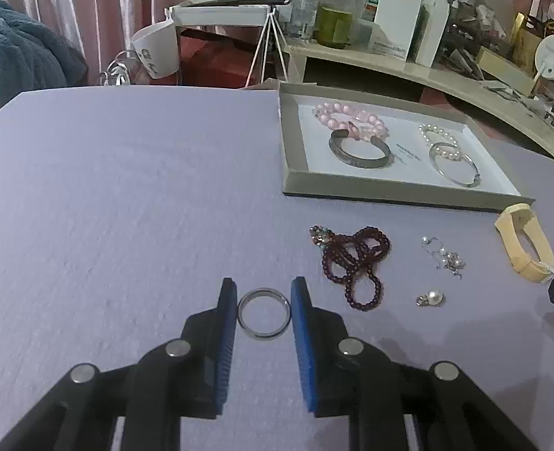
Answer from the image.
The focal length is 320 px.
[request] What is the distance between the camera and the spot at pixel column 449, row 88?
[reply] Around 63.6 cm.
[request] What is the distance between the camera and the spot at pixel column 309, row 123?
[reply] Around 36.0 cm.
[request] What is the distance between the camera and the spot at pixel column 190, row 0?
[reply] Around 63.9 cm.
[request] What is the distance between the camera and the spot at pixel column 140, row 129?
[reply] Around 31.9 cm.
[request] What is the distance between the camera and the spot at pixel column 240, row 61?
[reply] Around 69.2 cm.
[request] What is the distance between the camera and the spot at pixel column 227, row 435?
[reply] Around 13.8 cm.
